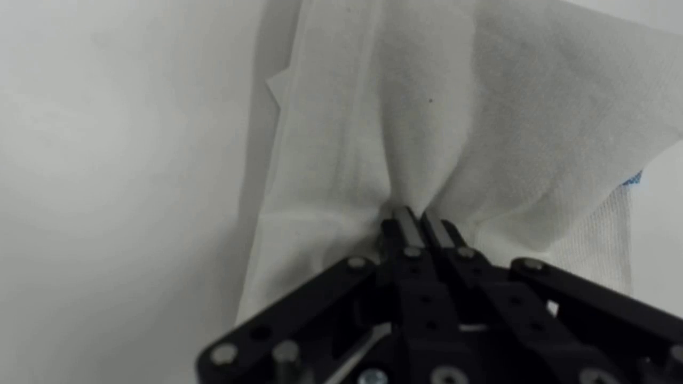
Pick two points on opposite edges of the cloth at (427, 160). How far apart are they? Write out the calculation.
Actual size: about 14.8 cm
Edge pixels: (271, 160), (649, 160)
Size in pixels = 649 - 271 = 378 px
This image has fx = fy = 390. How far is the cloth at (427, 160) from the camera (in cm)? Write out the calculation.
Distance = focal length * actual size / size in pixels = 390 * 14.8 / 378 = 15.3 cm
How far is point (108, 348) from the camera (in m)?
0.16
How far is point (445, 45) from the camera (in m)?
0.15
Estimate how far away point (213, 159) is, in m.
0.16
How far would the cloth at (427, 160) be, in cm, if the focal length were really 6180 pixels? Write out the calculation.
Distance = focal length * actual size / size in pixels = 6180 * 14.8 / 378 = 242.0 cm
